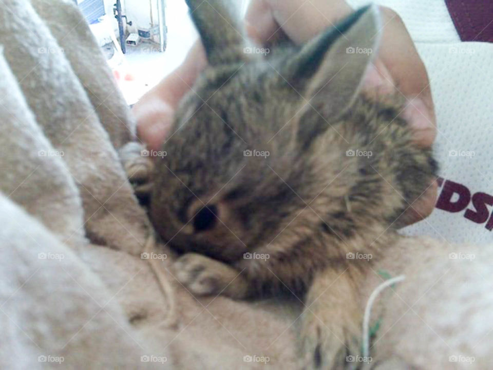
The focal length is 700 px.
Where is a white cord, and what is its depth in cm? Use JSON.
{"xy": [368, 311], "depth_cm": 25.0}
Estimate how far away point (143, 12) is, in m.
0.364
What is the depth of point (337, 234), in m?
0.275
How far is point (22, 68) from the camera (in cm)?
23.0
